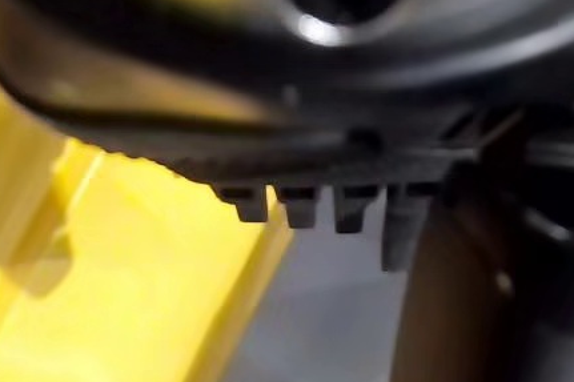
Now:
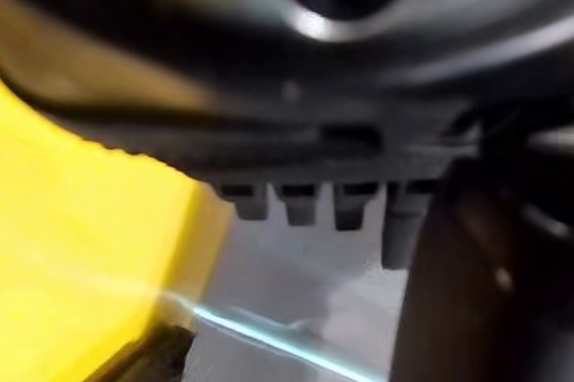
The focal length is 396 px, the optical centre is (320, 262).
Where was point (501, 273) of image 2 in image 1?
on the gripper
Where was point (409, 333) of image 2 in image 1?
on the gripper
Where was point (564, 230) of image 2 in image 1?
on the gripper
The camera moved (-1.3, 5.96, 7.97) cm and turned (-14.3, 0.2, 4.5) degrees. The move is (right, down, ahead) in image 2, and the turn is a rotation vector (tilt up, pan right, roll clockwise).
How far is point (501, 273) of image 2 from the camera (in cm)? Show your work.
In image 1: it moves with the camera, so can't triangulate
Estimated depth ≈ 5.1 cm
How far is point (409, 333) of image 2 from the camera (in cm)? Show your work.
In image 1: it moves with the camera, so can't triangulate
Estimated depth ≈ 7.2 cm
